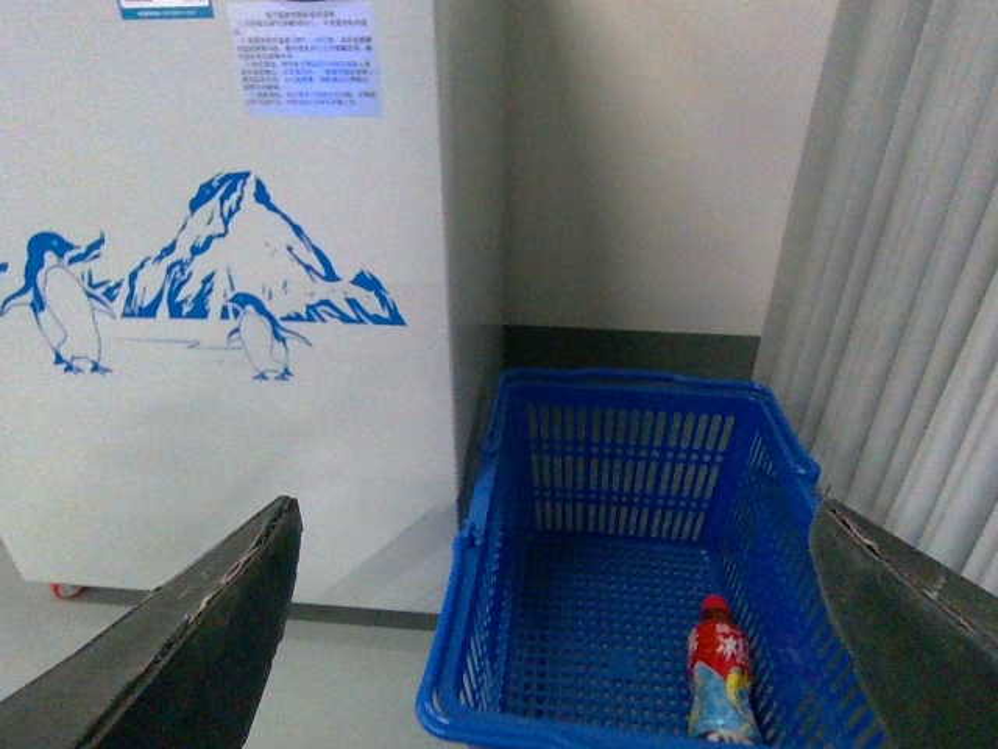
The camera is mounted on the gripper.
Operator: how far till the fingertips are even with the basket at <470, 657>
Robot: 24.5 centimetres
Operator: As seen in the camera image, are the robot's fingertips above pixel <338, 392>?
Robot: no
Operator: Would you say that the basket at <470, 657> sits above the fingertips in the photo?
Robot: no
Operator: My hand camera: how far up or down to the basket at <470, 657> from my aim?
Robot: down: 37.3 centimetres
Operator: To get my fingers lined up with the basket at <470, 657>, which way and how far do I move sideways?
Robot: left: 3.3 centimetres
